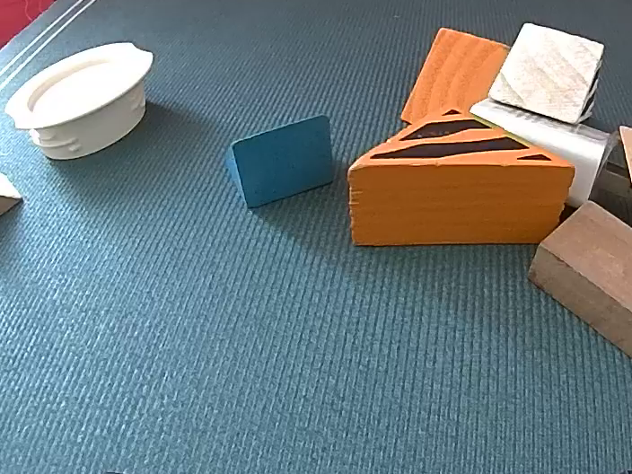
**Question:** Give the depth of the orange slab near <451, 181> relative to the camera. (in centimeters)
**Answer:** 13.8 centimeters

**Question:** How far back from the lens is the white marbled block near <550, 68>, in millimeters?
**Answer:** 162 millimeters

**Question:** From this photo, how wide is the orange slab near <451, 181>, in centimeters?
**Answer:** 3.7 centimeters

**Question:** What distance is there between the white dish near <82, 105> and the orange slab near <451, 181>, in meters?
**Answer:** 0.141 meters

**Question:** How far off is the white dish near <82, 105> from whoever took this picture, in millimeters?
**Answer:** 175 millimeters

